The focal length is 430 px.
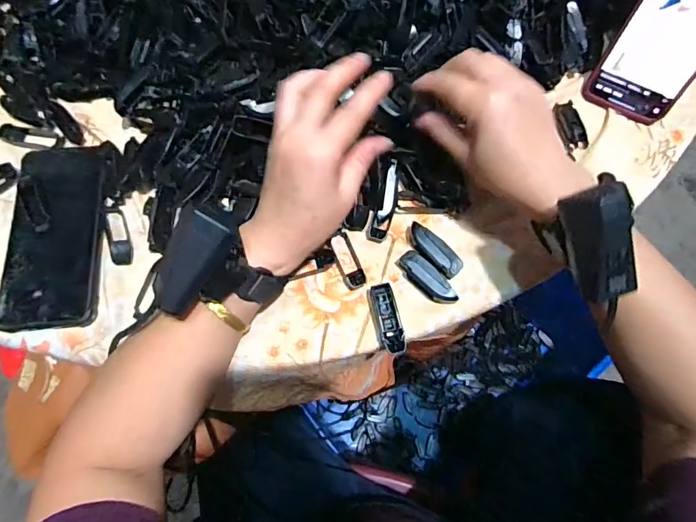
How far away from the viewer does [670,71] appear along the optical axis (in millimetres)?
385

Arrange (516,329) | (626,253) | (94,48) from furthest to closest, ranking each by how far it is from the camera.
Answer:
(516,329), (94,48), (626,253)

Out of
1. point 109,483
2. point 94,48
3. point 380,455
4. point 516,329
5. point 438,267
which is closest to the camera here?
point 109,483

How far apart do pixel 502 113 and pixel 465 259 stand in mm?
128

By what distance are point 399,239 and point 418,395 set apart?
31.29 inches

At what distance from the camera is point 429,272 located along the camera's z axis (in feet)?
1.147

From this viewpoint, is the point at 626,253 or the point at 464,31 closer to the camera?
the point at 626,253

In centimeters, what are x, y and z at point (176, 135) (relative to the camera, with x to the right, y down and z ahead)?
(-14.9, -10.8, 37.3)

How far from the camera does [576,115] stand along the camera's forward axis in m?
0.403

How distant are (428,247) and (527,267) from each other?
3.39 inches

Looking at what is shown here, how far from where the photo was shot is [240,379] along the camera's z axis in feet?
1.154

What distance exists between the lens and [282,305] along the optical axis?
1.172 feet

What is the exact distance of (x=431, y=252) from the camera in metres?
0.358

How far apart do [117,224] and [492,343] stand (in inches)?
38.40

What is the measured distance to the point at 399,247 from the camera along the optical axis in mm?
373

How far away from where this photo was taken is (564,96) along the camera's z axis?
413 millimetres

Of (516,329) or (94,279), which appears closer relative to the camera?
(94,279)

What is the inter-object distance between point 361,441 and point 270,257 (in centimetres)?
86.2

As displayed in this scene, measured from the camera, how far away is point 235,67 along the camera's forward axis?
1.242ft

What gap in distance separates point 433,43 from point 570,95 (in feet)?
0.500

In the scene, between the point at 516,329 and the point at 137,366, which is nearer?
the point at 137,366

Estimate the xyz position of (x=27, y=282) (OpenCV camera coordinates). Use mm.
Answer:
(-264, 18, 354)

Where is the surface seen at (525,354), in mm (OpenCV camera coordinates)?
(461, 243, 1119)
